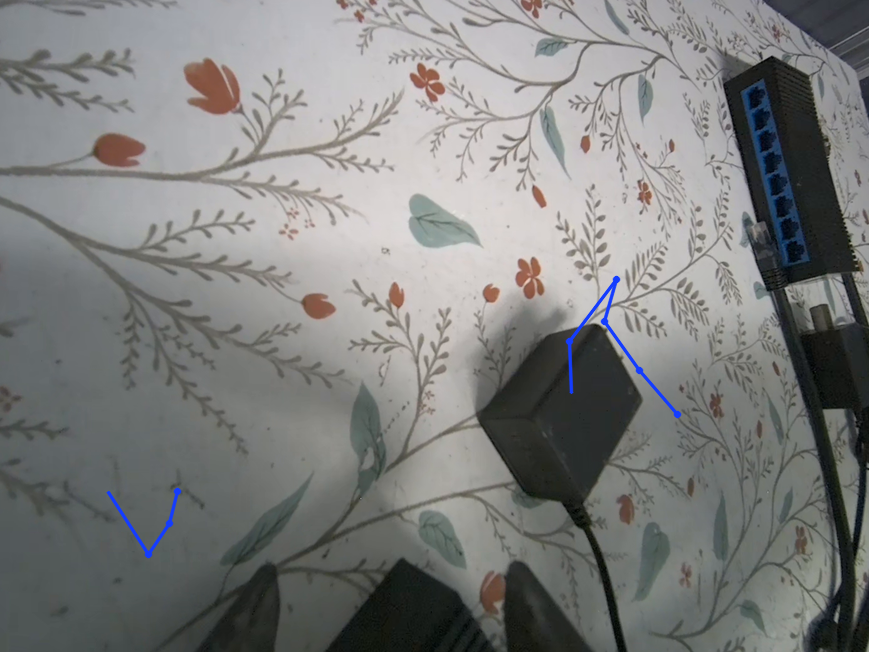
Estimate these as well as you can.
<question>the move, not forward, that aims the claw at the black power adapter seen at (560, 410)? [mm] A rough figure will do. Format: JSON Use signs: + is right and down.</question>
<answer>{"right_mm": 54, "down_mm": -11}</answer>
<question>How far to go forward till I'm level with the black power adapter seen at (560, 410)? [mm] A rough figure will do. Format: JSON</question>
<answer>{"estimate_mm": 48}</answer>
